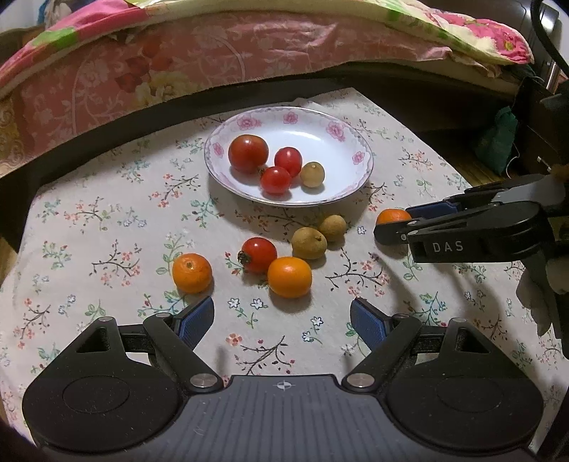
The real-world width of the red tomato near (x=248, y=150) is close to 4.1 cm.
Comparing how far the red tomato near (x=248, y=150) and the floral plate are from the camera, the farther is the floral plate.
